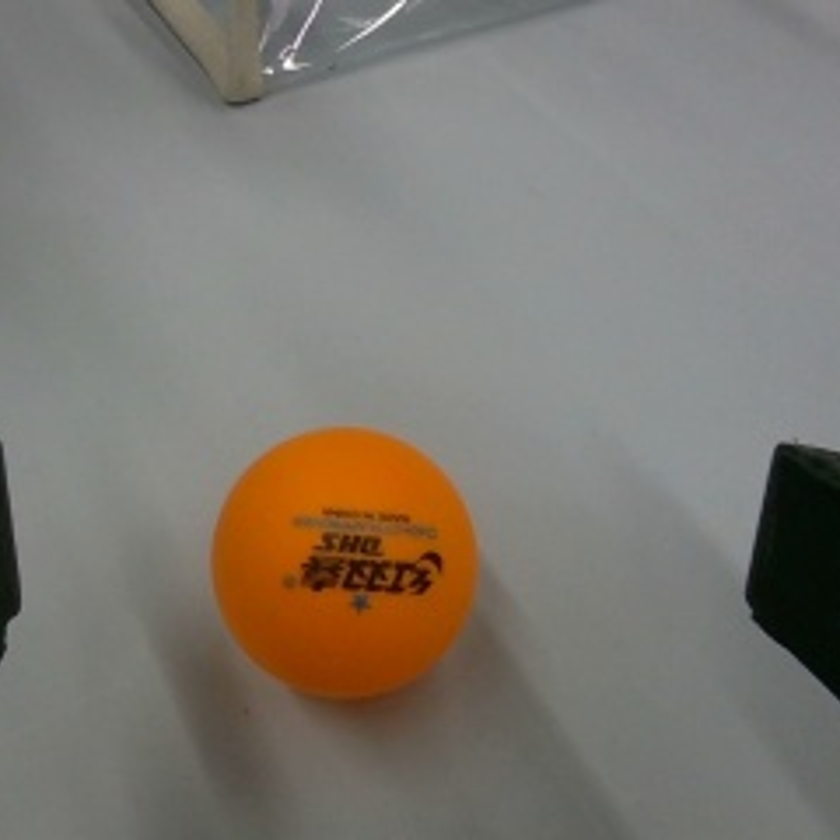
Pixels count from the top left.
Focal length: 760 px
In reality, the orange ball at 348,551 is 3.6 cm wide.
